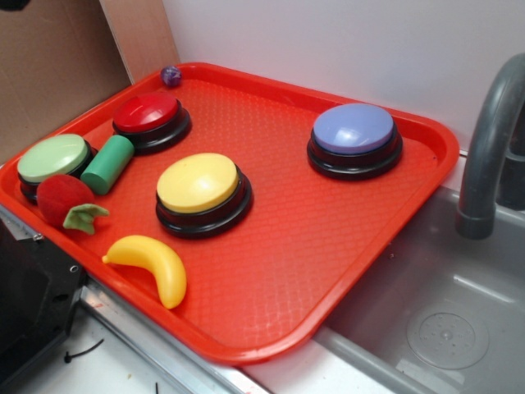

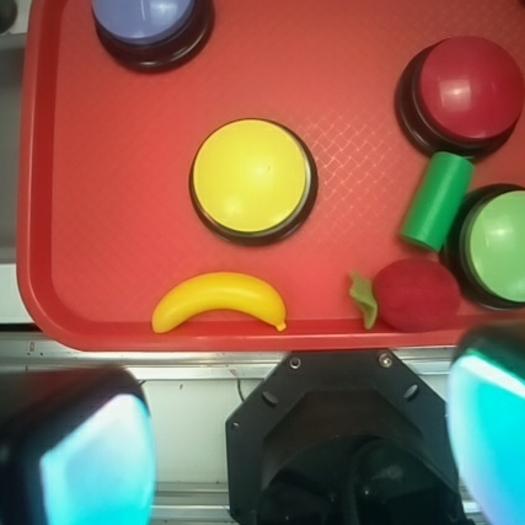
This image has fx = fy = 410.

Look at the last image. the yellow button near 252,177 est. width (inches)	2.9
